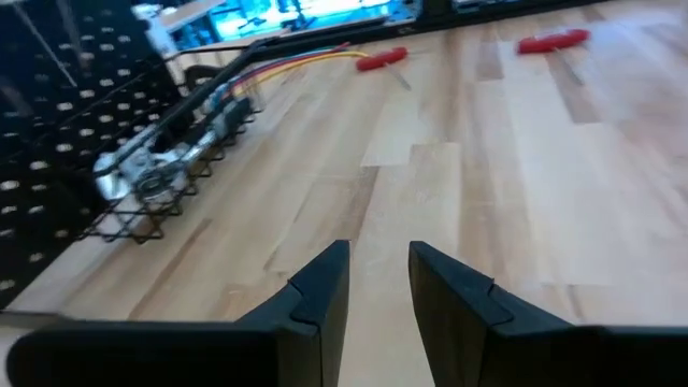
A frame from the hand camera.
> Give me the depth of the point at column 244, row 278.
9.6 inches
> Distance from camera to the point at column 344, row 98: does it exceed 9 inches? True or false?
true
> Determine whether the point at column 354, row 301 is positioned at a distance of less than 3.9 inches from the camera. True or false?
false
